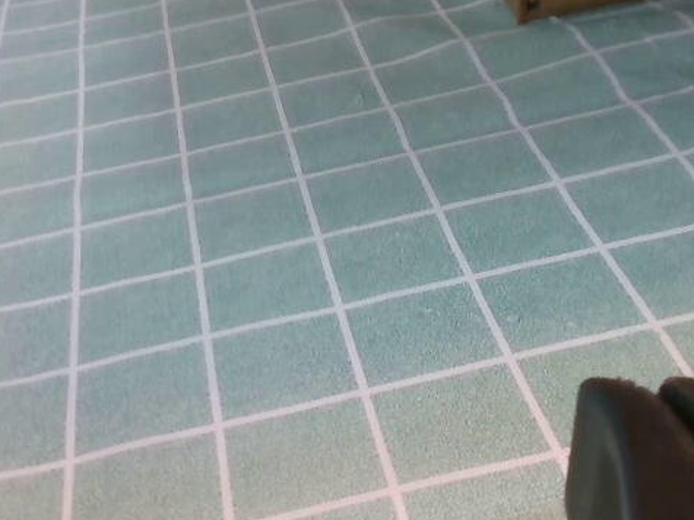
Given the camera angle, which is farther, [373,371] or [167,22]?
[167,22]

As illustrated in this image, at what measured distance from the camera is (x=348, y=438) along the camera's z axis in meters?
0.27

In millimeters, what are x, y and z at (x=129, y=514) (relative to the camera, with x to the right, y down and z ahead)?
(-63, 74, 257)

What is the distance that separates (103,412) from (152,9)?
29.3 cm

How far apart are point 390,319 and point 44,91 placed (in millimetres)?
248

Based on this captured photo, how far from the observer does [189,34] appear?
0.48m

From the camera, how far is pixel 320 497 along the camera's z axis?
25.5 cm

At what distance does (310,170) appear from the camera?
0.37 meters

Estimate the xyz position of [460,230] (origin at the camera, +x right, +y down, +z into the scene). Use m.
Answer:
(0.043, -0.011, 0.334)

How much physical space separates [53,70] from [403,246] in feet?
0.79

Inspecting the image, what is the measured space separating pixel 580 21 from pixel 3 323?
0.977 ft

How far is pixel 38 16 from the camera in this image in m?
0.51

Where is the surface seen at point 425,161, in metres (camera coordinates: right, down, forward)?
(0.033, -0.041, 0.368)

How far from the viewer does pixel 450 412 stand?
0.27 m

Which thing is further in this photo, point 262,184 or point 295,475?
point 262,184

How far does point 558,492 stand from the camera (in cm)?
24.9

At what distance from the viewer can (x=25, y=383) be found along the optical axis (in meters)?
0.30

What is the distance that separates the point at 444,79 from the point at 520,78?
0.111ft

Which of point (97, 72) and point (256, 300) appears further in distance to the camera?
point (97, 72)

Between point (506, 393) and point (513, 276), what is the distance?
0.172 ft

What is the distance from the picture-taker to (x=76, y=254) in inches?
13.71
